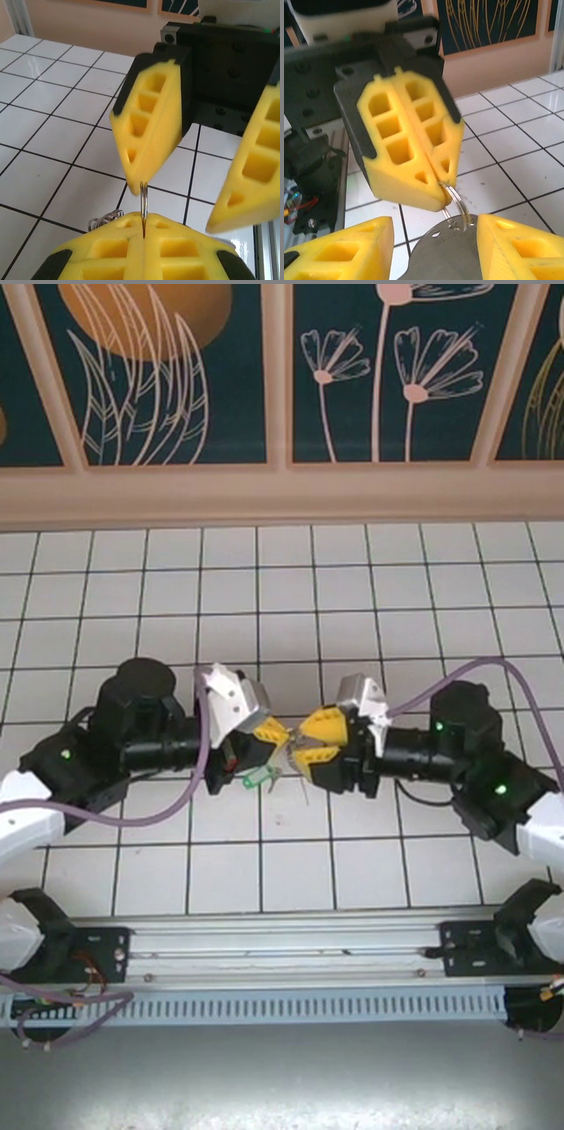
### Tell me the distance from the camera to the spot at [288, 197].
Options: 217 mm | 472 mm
472 mm

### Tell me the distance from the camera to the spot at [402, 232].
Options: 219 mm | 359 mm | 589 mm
359 mm

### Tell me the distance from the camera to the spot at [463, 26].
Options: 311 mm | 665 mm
665 mm

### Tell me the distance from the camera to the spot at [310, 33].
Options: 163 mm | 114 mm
114 mm

